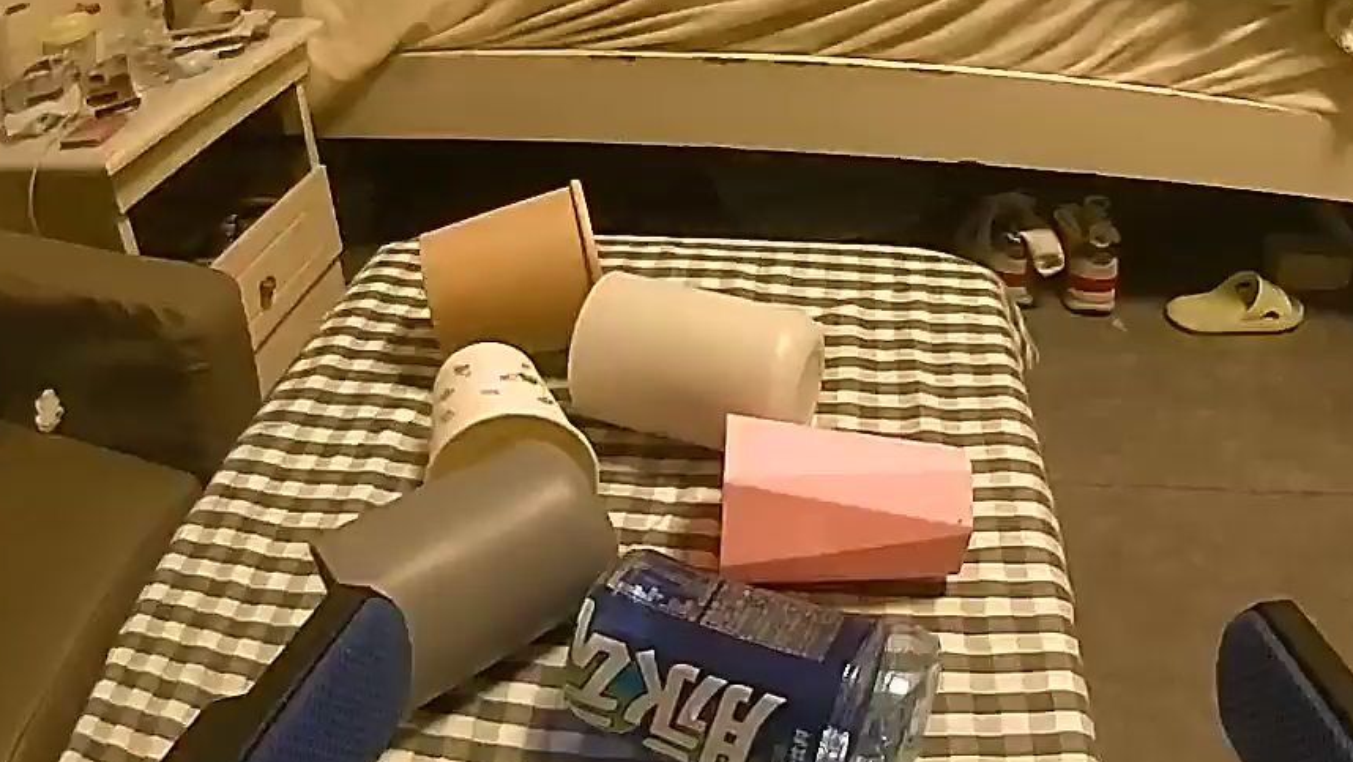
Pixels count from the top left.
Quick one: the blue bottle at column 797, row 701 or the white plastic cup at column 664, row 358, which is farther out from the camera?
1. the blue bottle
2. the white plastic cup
2.

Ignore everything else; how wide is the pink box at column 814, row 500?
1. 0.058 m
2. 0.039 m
1.

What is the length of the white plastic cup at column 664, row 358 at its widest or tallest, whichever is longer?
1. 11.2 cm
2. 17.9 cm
1.

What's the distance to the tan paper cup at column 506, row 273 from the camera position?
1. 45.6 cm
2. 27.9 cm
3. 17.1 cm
1.

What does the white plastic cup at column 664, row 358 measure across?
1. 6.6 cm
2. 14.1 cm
1.

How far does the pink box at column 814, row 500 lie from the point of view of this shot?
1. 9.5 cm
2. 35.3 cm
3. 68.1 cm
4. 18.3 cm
2.

